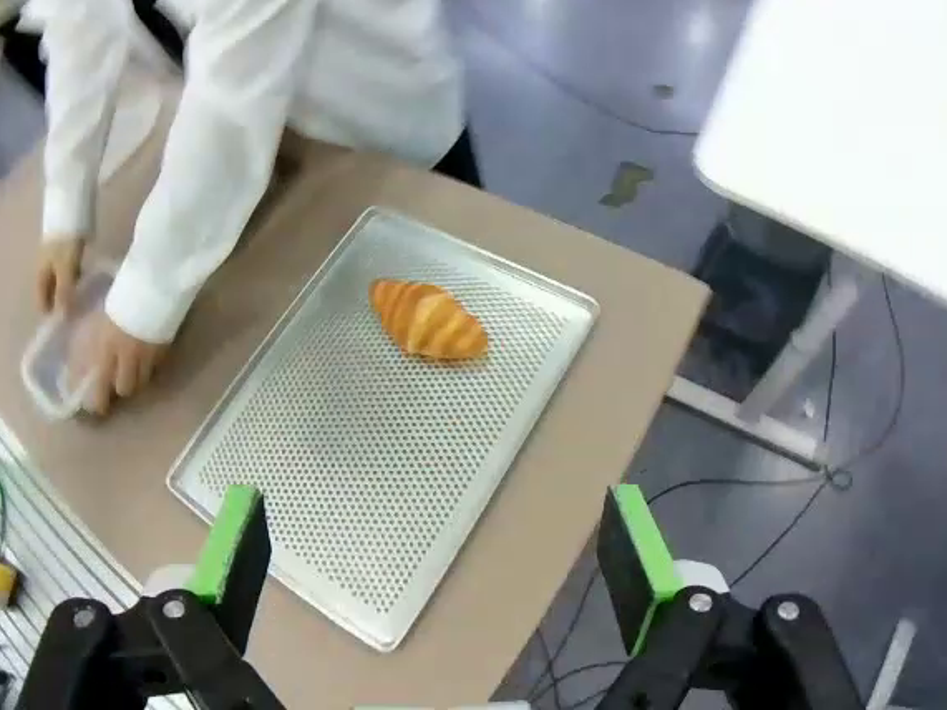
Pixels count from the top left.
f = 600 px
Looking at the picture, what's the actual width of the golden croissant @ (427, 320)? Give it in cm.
7.4 cm
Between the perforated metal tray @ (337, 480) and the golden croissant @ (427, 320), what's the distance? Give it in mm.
183 mm
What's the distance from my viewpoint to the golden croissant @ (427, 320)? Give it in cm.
59.7 cm
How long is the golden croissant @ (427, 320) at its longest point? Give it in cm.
12.0 cm
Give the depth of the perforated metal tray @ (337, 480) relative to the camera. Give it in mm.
583 mm
